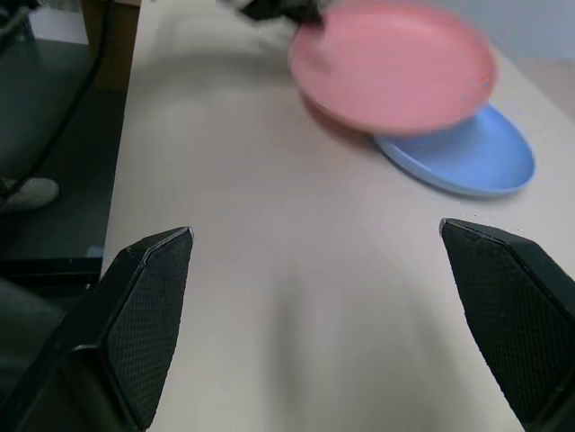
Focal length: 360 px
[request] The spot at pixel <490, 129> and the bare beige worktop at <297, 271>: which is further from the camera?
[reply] I think the spot at pixel <490, 129>.
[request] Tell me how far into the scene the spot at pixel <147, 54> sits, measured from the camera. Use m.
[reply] Approximately 0.342 m.
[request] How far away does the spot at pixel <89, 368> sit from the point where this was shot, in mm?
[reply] It's 54 mm away.
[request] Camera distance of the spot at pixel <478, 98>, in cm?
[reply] It's 30.0 cm away.
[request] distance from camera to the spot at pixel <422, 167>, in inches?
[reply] That's 11.5 in.
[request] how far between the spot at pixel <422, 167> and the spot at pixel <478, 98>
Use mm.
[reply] 79 mm or so.
